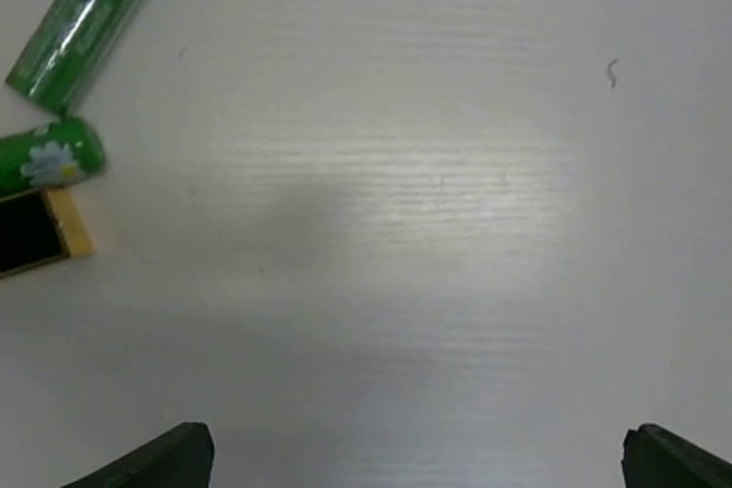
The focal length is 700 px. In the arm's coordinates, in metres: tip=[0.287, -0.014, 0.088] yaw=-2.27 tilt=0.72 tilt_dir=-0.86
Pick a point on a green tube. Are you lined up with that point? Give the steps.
Green tube: pixel (52, 156)
Where the gripper would land if lowered vertically: (376, 349)
Error right in the picture ≈ -0.100 m
Error up in the picture ≈ 0.066 m
Picture right, in the arm's axes = (cos(yaw), sin(yaw)) = (cos(-2.27), sin(-2.27)) = (-0.644, -0.765)
Picture up, in the arm's axes = (-sin(yaw), cos(yaw)) = (0.765, -0.644)
Move = error right × picture right + error up × picture up = -0.100 × (-0.644, -0.765) + 0.066 × (0.765, -0.644) = (0.115, 0.034) m
Goal = tip + move = (0.287, -0.014) + (0.115, 0.034) = (0.402, 0.020) m
Distance to move = √(0.115² + 0.034²) = 0.120 m
Lined up (within 0.02 m)? 0.120 ≥ 0.02, so no
